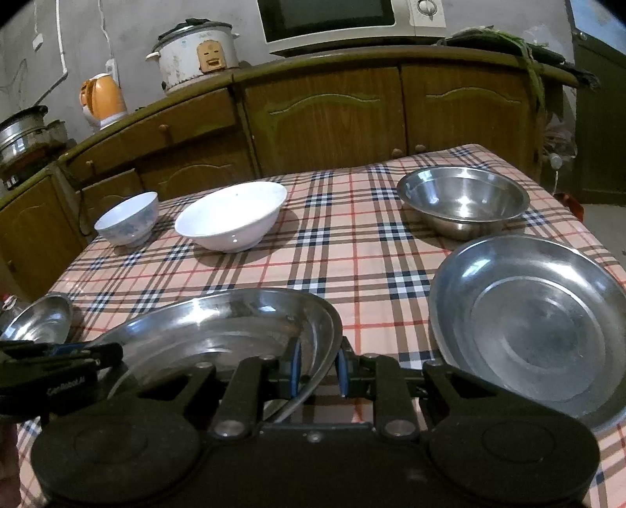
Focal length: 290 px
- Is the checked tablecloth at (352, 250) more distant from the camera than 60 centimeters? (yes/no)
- no
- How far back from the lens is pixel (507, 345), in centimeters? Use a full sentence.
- The z-distance from the camera to pixel (507, 345) is 18.6 centimeters.
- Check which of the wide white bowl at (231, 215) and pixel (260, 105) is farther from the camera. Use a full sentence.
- As for the wide white bowl at (231, 215) and pixel (260, 105), the farther away is pixel (260, 105).
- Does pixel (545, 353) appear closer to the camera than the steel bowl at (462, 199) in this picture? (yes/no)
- yes
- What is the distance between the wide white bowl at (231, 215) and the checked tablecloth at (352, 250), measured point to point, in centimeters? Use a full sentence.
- A straight line from the wide white bowl at (231, 215) to the checked tablecloth at (352, 250) would be 19.0 centimeters long.
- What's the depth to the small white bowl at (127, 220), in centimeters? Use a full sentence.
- The camera sees the small white bowl at (127, 220) at a depth of 38.2 centimeters.
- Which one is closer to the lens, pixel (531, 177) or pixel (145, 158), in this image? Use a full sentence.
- Between pixel (531, 177) and pixel (145, 158), the lens is nearest to pixel (531, 177).
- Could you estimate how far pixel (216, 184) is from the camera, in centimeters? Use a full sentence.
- In this image, the depth of pixel (216, 184) is roughly 74.8 centimeters.
